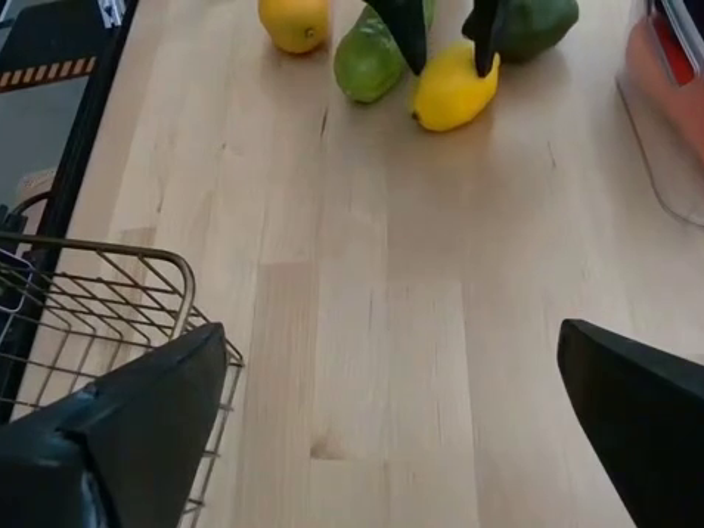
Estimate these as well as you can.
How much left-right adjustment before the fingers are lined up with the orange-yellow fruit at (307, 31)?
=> left 0.039 metres
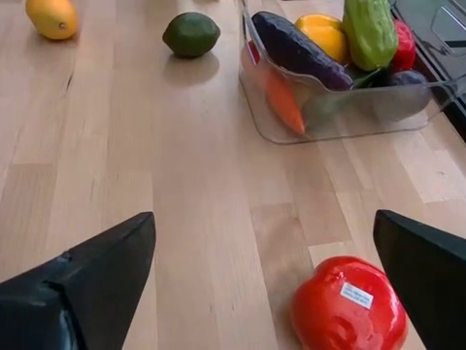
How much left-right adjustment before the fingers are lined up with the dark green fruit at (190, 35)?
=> left 0.061 metres
